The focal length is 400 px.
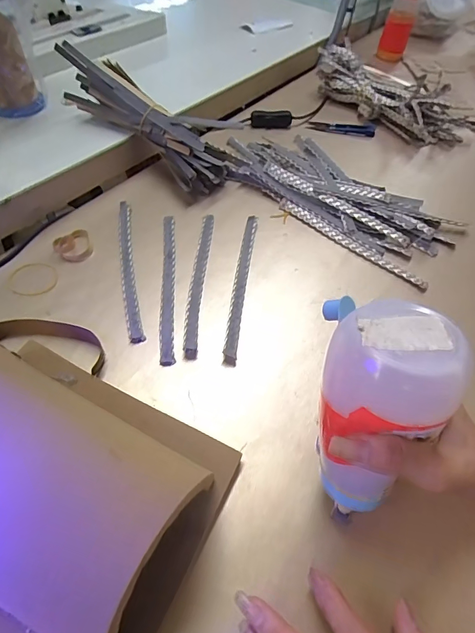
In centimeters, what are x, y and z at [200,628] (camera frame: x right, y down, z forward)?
(-2.2, 18.8, 23.9)

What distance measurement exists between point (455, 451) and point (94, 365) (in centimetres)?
26.7

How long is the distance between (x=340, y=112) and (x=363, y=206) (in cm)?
25.4

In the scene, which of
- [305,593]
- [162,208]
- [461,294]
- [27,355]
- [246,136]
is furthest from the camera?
[246,136]

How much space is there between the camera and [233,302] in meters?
0.389

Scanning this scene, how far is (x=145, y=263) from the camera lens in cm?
41.8

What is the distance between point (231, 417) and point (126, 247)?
0.218 m

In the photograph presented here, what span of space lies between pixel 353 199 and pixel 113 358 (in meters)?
0.322

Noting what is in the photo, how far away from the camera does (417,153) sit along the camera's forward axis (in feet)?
1.882

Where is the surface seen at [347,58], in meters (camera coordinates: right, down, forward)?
(0.171, -0.399, 0.613)

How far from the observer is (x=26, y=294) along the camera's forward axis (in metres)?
0.385

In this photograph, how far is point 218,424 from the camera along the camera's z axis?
1.042 feet

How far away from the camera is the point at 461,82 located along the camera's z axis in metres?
0.723

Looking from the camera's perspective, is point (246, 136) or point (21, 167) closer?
point (21, 167)

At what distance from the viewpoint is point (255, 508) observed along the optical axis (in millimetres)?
282

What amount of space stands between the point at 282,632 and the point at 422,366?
157 millimetres

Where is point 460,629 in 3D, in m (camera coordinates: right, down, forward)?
(0.143, 0.201, 0.254)

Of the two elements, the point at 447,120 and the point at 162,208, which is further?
the point at 447,120

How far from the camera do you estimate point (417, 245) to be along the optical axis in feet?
1.479

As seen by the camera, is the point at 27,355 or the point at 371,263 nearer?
the point at 27,355

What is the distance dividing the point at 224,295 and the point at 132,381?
0.400ft

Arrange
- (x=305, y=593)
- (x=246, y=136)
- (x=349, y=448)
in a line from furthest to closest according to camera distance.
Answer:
1. (x=246, y=136)
2. (x=305, y=593)
3. (x=349, y=448)

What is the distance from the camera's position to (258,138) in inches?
22.01
